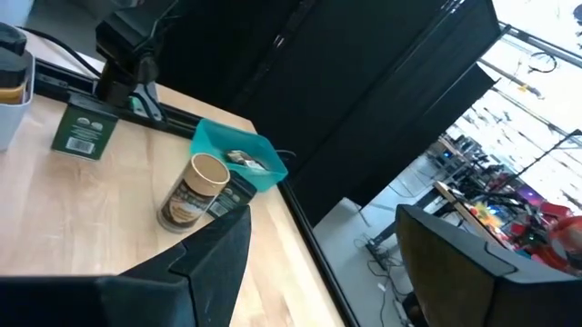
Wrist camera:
<question>How far apart sideways are the gripper tips and the black lid near (13,63), and in what direction? Reply in plain English.</question>
<answer>The side offset from the fingertips to the black lid near (13,63) works out to 0.302 metres to the left.</answer>
<question>Along the approach vector, what's the offset from the TCP to the black lid near (13,63)? Reply in plain English.</question>
<answer>The remaining forward travel before the fingers are even with the black lid near (13,63) is 0.224 metres.</answer>
<question>Determine the vertical component, in the gripper camera image, of the black lid near (13,63)'s offset from the gripper's pointing line. Reply in plain English.</question>
<answer>The gripper's vertical error to the black lid near (13,63), expressed in its own frame, is 0.049 metres up.</answer>
